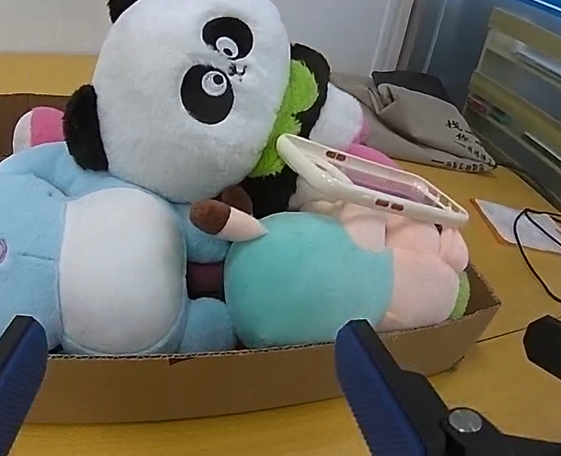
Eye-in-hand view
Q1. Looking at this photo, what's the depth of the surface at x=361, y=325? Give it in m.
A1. 0.116

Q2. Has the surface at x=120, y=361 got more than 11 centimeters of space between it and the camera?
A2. Yes.

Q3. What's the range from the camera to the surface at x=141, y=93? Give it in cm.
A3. 23.9

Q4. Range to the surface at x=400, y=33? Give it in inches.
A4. 40.6

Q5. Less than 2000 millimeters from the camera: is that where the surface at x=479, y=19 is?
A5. Yes.

